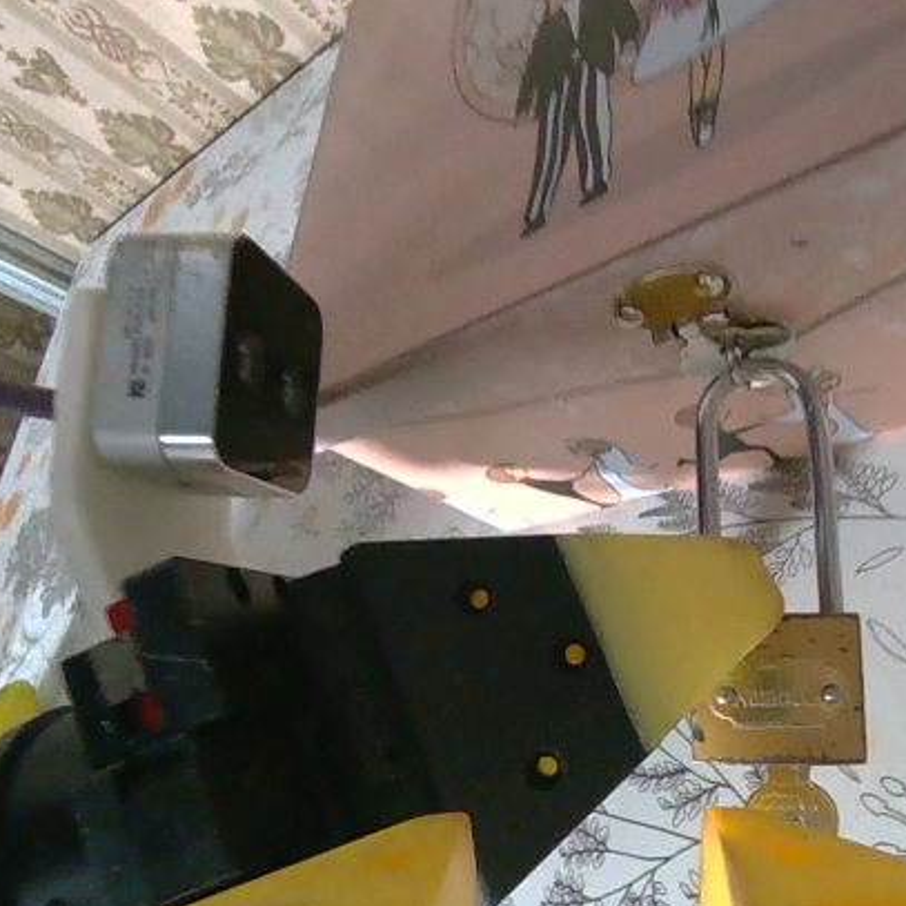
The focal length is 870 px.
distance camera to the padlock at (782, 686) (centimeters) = 14.7
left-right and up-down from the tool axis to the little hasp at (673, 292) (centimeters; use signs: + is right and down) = [1.7, -4.4]
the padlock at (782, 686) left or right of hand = right
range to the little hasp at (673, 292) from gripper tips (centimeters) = 9.8
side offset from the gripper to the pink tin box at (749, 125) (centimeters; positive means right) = 2.7
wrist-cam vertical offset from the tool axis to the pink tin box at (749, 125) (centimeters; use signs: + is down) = -7.1
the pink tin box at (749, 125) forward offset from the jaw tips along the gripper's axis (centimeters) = 8.3
